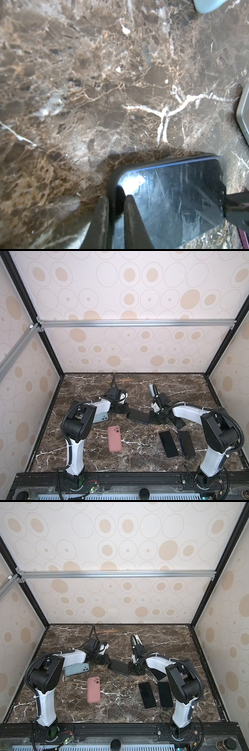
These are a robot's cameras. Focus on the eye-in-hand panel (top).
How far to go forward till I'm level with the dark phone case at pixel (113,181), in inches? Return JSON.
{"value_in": 0.2}
